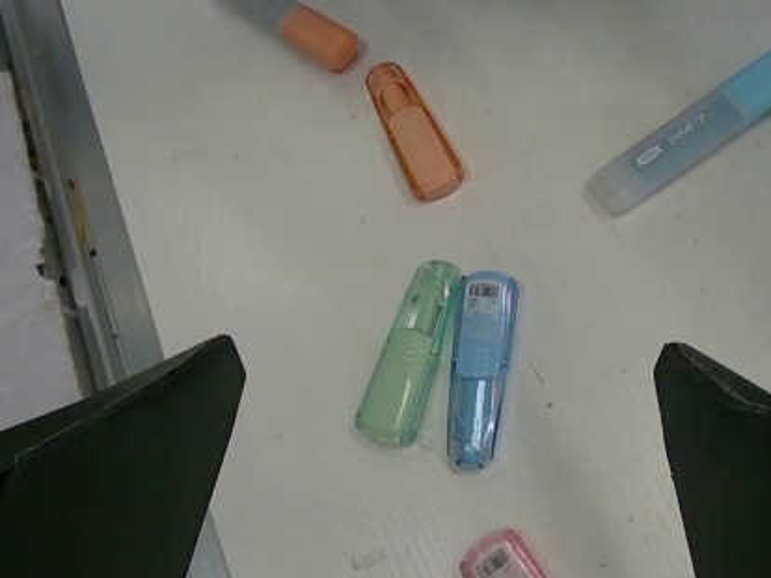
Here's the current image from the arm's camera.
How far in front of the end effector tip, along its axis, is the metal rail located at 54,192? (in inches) Around 8.3 inches to go.
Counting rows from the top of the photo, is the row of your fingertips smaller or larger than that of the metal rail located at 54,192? The row number is larger for the fingertips.
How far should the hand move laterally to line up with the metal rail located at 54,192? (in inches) Around 9.1 inches to the left.
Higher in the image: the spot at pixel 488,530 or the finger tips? The finger tips are higher in the image.
